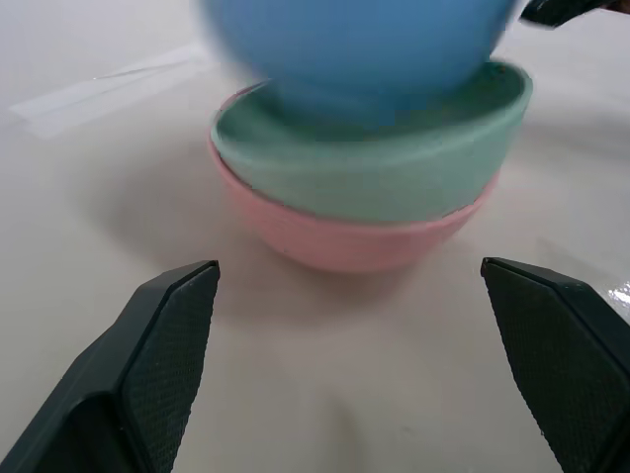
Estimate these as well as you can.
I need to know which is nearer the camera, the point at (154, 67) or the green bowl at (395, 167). The green bowl at (395, 167).
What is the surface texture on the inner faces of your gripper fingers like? Finely textured, mesh-like
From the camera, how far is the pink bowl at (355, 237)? 13.7 centimeters.
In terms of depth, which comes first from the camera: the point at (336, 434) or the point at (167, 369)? The point at (167, 369).
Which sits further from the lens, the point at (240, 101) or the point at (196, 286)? The point at (240, 101).
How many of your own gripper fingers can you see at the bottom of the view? You can see two of your gripper fingers.
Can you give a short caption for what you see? Stacked pastel dishes between gripper fingers
